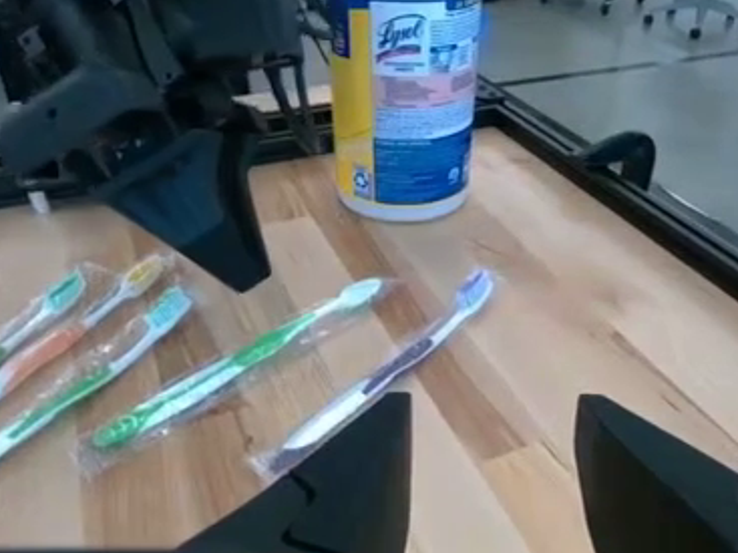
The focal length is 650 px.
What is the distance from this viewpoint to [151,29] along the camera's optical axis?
0.303 meters

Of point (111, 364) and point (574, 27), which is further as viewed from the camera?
point (574, 27)

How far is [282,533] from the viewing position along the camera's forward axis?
6.2 centimetres

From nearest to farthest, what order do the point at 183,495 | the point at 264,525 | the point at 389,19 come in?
1. the point at 264,525
2. the point at 183,495
3. the point at 389,19

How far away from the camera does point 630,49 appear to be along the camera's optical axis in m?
3.861

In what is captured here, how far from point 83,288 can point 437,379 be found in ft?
0.792

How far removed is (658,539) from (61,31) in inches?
12.18

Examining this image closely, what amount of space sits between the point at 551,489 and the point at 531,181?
1.078 ft

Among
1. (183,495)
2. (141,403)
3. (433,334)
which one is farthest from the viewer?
(433,334)

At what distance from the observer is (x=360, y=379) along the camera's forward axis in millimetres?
367

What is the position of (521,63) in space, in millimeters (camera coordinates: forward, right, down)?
(3678, 867, -1200)

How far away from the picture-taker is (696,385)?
352 mm

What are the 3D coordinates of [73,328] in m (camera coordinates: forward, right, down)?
(0.411, -0.177, 0.032)

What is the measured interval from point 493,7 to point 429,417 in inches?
190.69

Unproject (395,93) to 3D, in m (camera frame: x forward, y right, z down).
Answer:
(0.450, 0.019, -0.124)

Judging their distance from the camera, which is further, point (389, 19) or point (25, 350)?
point (389, 19)

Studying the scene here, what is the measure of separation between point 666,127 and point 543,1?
2.351 metres

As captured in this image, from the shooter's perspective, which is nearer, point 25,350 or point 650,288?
point 25,350

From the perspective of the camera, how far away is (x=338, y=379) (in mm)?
368

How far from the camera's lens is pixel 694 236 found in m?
0.454

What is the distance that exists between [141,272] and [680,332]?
0.354 m

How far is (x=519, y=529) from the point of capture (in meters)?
0.282

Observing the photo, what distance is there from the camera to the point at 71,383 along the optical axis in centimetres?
37.2
